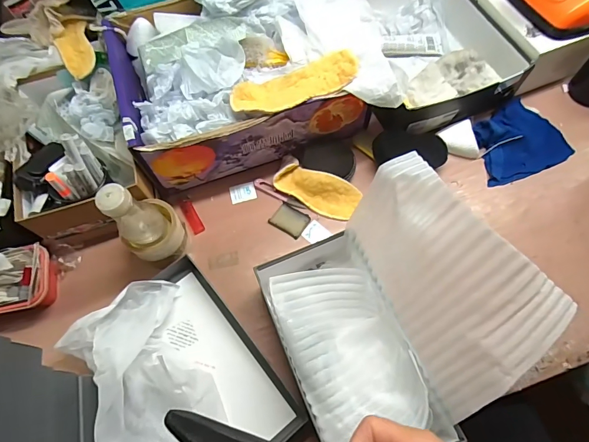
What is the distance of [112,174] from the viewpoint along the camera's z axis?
2.197ft

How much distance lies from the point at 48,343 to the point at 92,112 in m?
0.387

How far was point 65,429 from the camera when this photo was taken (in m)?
0.426

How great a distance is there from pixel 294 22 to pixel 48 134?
0.465 m

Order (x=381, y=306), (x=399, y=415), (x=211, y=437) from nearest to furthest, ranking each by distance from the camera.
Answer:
(x=211, y=437)
(x=399, y=415)
(x=381, y=306)

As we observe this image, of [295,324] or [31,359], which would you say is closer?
[31,359]

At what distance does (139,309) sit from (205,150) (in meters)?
0.259

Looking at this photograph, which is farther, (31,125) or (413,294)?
(31,125)

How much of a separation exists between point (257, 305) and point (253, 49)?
41.0 cm

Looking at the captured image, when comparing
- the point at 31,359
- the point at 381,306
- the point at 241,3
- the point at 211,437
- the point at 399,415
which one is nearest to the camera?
the point at 211,437

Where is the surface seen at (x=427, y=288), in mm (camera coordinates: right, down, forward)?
(152, 77, 437)

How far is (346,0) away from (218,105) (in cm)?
26.9

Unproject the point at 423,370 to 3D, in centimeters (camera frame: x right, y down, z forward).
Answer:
(15.9, 18.5, 47.2)

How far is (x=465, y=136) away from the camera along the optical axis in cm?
68.8

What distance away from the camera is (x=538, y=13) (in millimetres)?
653

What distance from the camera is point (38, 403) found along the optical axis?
0.381 m

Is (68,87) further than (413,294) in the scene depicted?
Yes

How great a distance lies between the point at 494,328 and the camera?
39.8cm

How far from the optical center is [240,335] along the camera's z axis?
0.580 metres

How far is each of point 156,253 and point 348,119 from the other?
0.389 metres

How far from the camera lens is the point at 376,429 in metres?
0.280

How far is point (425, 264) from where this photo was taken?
0.429m

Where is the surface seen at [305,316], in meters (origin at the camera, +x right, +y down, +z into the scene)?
(0.016, 0.132, 0.527)
